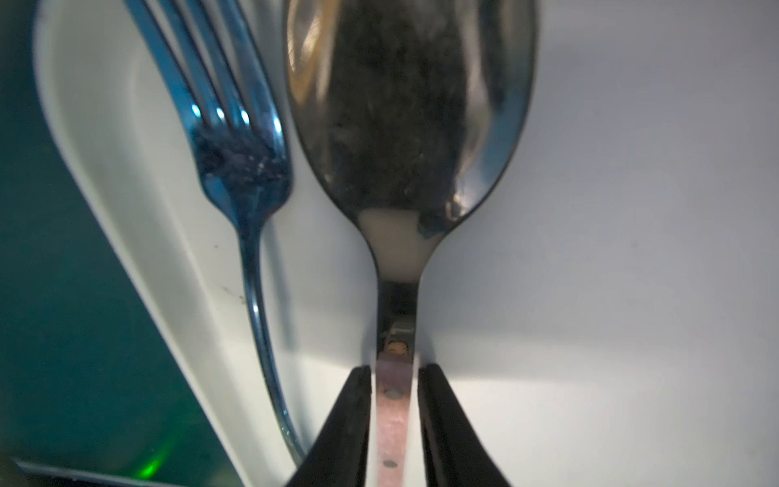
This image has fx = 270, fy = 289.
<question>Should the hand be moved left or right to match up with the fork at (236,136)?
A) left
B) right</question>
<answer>A</answer>
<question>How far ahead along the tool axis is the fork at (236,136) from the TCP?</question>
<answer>0.005 metres</answer>
